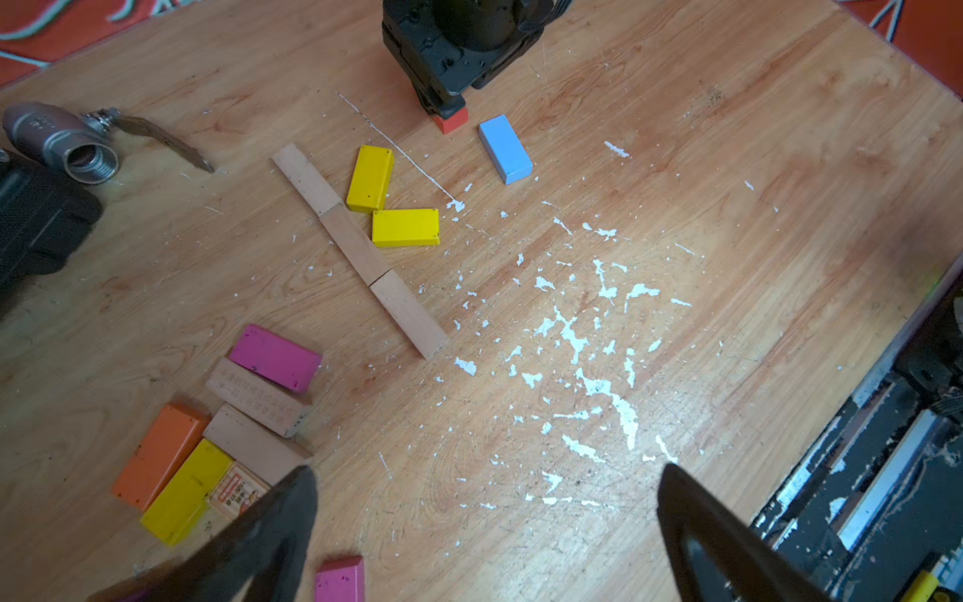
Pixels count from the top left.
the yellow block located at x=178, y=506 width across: 3.2 cm
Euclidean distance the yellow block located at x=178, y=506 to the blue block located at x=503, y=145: 36.7 cm
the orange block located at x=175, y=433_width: 3.2 cm
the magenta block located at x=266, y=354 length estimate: 6.4 cm
